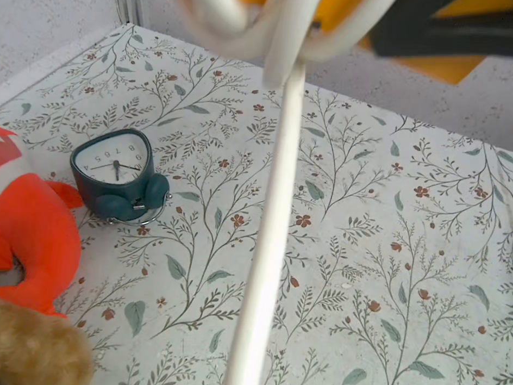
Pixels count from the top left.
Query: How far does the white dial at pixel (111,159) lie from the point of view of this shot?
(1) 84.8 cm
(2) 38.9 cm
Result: 2
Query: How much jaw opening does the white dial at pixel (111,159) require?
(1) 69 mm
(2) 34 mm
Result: 1
